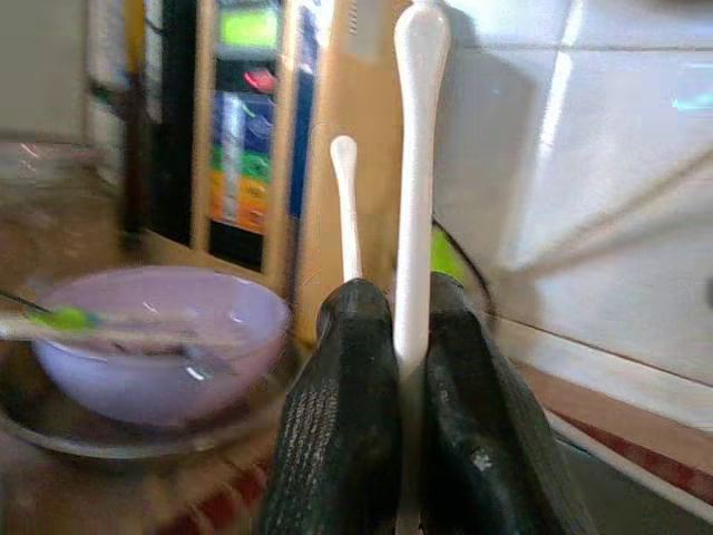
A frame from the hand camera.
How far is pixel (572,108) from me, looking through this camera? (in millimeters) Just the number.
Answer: 376
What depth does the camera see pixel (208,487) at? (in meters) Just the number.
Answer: 0.230
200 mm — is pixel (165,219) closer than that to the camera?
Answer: No
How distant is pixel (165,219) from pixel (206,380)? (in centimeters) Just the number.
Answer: 23.1
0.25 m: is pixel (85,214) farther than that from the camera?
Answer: Yes
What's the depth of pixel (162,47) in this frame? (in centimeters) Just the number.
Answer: 38.8
